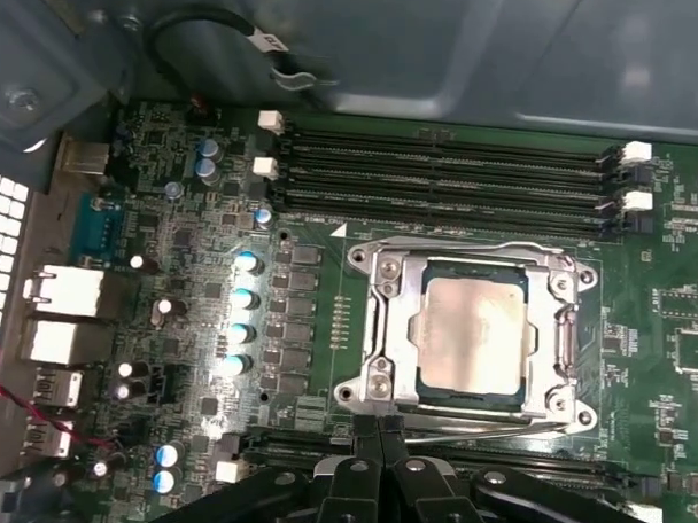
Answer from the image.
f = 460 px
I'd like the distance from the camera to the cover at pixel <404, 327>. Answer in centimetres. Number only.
17.9
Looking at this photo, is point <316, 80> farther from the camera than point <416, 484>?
yes
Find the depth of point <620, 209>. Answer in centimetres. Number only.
17.9
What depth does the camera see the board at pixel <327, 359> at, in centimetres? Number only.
18.3
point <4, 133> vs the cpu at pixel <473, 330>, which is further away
cpu at pixel <473, 330>
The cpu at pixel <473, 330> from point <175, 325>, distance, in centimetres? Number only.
11.9
